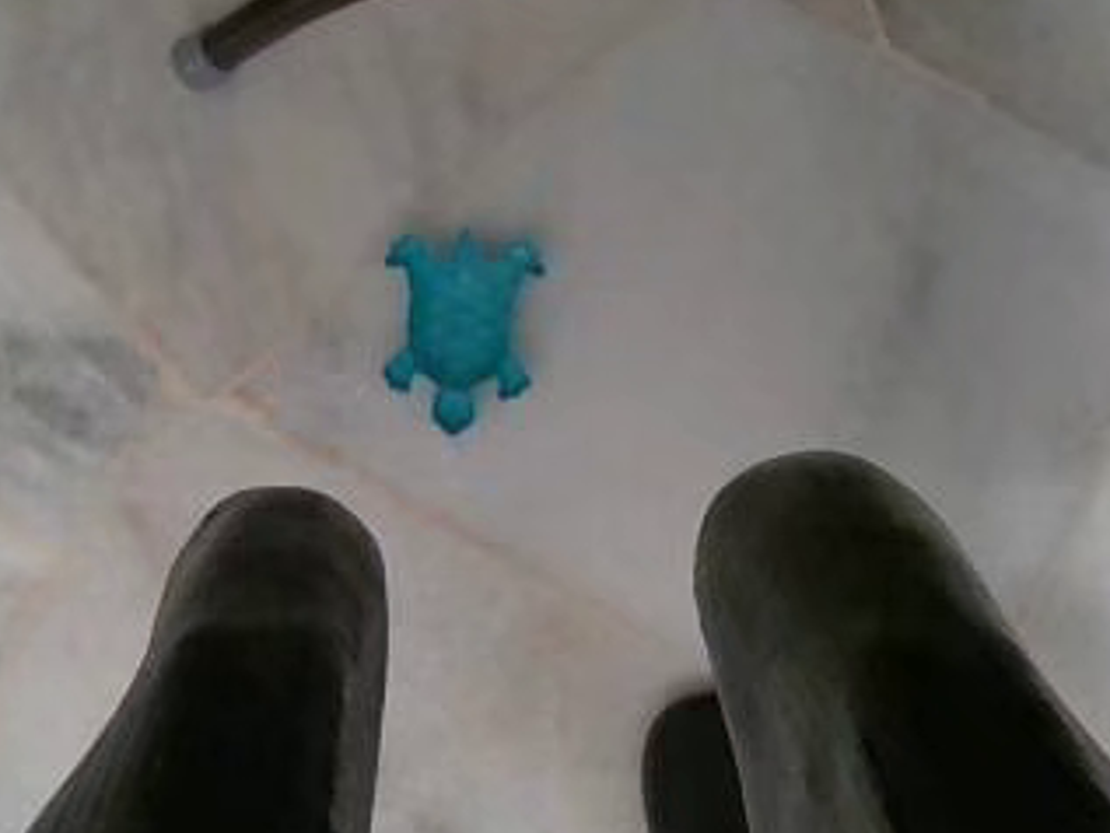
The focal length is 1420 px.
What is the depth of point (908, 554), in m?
0.087
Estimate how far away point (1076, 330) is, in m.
0.648
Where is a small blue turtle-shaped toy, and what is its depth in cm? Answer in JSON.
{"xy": [467, 285], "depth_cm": 65.4}
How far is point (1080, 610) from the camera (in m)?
0.646
